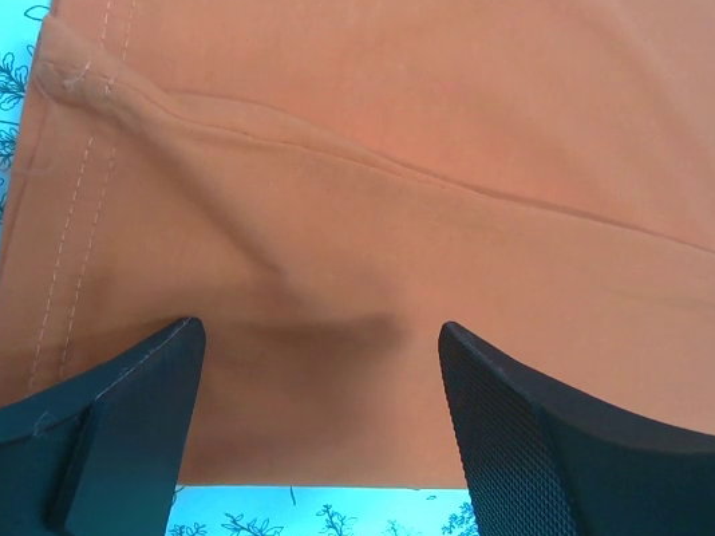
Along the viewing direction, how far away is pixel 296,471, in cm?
Roughly 16.6 cm.
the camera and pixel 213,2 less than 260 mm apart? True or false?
True.
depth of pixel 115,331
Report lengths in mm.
Roughly 140 mm.
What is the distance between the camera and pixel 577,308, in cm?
Roughly 20.9 cm.
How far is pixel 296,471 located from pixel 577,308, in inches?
Roughly 4.9 in.
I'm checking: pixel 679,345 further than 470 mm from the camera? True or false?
False.
